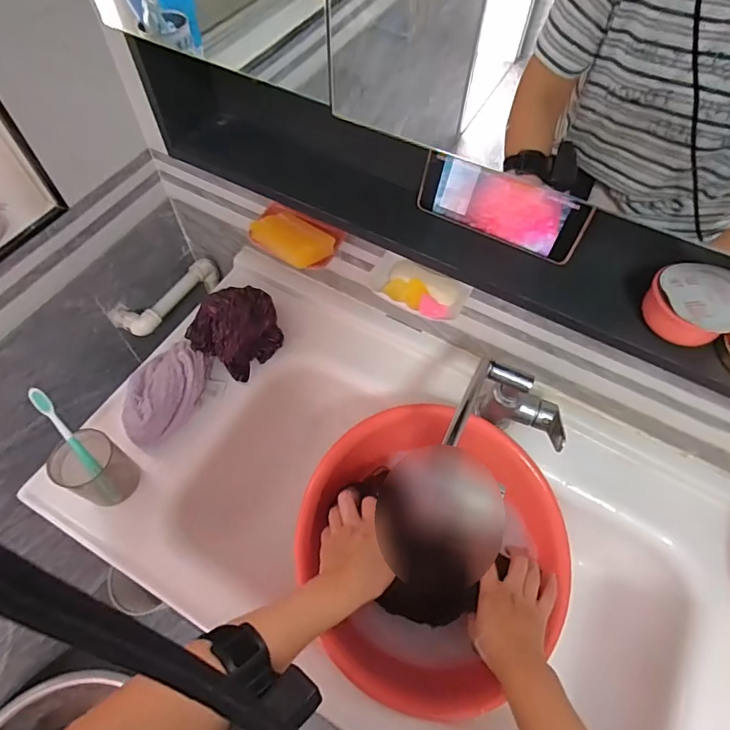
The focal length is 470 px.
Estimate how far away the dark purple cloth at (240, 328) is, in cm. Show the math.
Opposite edges: (201, 302), (273, 355)
True span across the view ≈ 14.2 cm
Span in pixels = √((273 − 201)² + (355 − 302)²) = 89 px
Depth = focal length × true span / span in pixels = 470 × 14.2 / 89 = 75.0 cm
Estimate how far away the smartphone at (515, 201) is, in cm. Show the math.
Opposite edges: (424, 174), (581, 238)
True span across the view ≈ 17.1 cm
Span in pixels = √((581 − 424)² + (238 − 174)²) = 170 px
Depth = focal length × true span / span in pixels = 470 × 17.1 / 170 = 47.3 cm
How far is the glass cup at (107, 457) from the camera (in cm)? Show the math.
Opposite edges: (61, 442), (124, 500)
True span across the view ≈ 11.2 cm
Span in pixels = √((124 − 61)² + (500 − 442)²) = 86 px
Depth = focal length × true span / span in pixels = 470 × 11.2 / 86 = 61.2 cm
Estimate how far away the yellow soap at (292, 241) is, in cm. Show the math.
Opposite edges: (255, 220), (329, 259)
True span across the view ≈ 12.0 cm
Span in pixels = √((329 − 255)² + (259 − 220)²) = 84 px
Depth = focal length × true span / span in pixels = 470 × 12.0 / 84 = 67.1 cm
